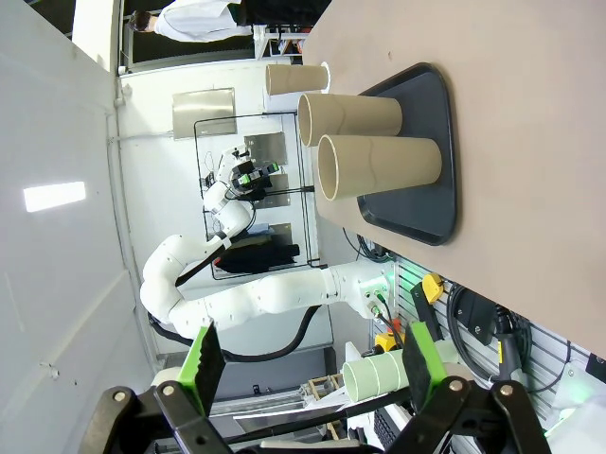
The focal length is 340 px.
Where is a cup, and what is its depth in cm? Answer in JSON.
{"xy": [325, 113], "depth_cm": 47.8}
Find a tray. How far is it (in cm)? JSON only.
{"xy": [419, 213], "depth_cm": 52.4}
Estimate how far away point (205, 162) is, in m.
4.074
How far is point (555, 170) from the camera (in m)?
0.259
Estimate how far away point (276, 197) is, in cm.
419.4
